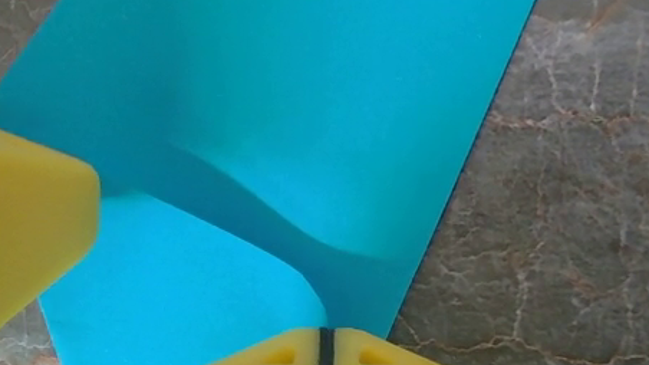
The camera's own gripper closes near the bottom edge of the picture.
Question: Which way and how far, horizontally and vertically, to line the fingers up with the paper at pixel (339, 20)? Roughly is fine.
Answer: 0.00 m right, 0.05 m up

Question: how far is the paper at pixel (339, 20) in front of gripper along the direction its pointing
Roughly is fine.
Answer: Approx. 0.04 m

